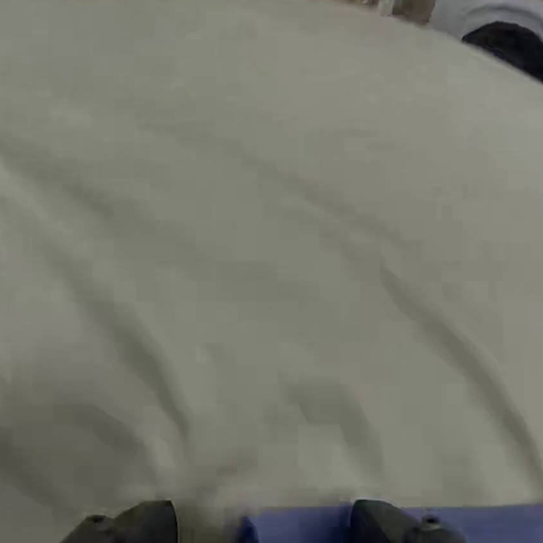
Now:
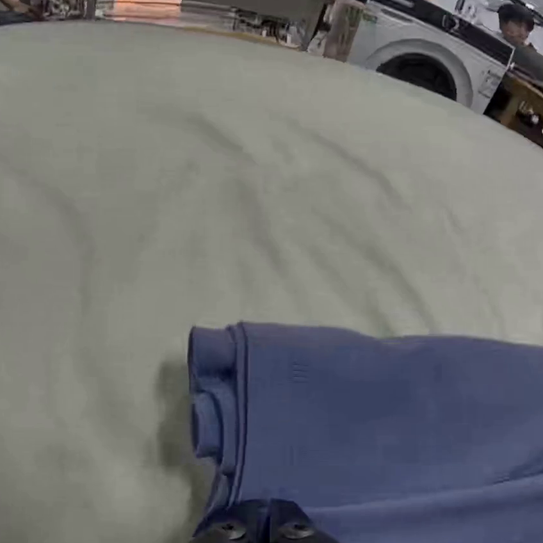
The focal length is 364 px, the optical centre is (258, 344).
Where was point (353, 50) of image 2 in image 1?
[437, 10]
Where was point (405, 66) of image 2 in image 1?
[497, 37]
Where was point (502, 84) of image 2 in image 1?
out of view
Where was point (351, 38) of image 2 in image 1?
out of view
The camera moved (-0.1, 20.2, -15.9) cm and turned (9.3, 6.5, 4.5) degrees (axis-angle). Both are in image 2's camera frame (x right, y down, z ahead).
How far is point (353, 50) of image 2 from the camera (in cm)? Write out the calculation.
Same point in image 1: (437, 10)
Lens distortion: too large to triangulate
Depth by eye ≈ 96.7 cm
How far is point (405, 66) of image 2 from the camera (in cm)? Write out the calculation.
Same point in image 1: (497, 37)
Lens distortion: too large to triangulate
Depth by eye ≈ 100.6 cm
